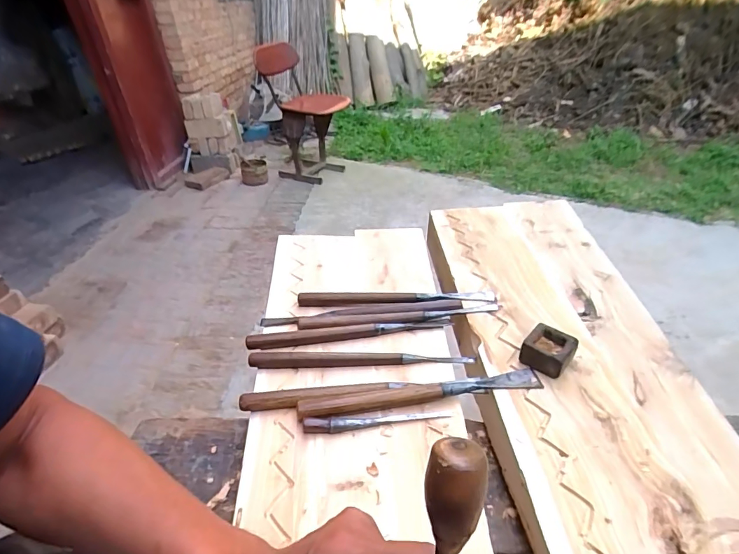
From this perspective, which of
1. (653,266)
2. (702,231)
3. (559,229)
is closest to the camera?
(559,229)

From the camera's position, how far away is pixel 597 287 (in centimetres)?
57.7

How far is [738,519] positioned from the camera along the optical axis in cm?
32.2

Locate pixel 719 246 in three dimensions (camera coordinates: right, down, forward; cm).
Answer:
(160.9, -14.0, 189.0)

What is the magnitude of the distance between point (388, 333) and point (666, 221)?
85.86 inches

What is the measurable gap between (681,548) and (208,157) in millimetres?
2864

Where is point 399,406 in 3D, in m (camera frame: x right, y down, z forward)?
(0.030, 0.131, 0.416)

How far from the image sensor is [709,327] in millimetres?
1441

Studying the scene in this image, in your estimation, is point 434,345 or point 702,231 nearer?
point 434,345

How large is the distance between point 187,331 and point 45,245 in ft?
3.595

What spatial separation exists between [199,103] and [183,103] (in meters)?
0.102

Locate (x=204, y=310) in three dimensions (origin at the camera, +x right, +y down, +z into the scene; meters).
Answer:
(-0.621, 0.128, 1.550)

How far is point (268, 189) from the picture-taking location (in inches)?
100.29

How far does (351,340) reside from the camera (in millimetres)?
511

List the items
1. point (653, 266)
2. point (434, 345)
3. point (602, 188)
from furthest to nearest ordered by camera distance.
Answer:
point (602, 188)
point (653, 266)
point (434, 345)

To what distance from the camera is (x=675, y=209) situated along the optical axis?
2171 millimetres

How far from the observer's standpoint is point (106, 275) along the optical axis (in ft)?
5.744

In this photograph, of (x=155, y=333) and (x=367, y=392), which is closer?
(x=367, y=392)

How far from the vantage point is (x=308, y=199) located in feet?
7.757

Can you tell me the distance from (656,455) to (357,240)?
1.685 ft

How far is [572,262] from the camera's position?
2.070 ft

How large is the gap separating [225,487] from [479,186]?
7.279 ft

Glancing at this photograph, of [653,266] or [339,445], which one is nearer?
[339,445]
